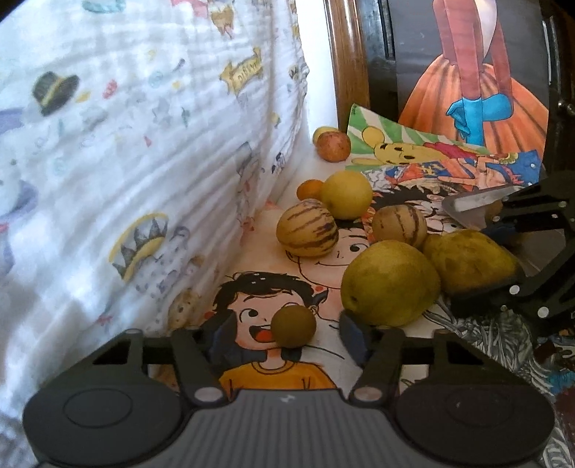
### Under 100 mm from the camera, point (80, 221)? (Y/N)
Y.

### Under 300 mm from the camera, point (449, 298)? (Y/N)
Y.

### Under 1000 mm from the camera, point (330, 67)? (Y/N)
Y.

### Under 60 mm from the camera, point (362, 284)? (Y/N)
N.

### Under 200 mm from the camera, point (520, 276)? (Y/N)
Y.

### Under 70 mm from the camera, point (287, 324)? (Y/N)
N.

